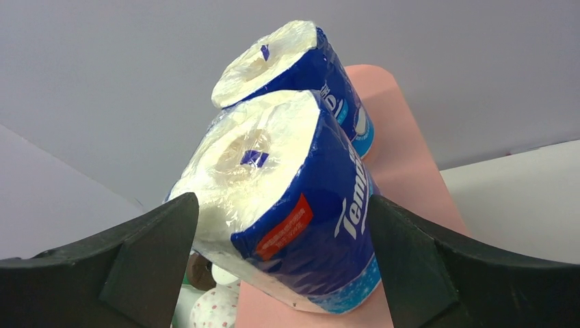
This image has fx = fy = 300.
gap fingertips the roll @ x=291, y=61 (cm) ... 10.4
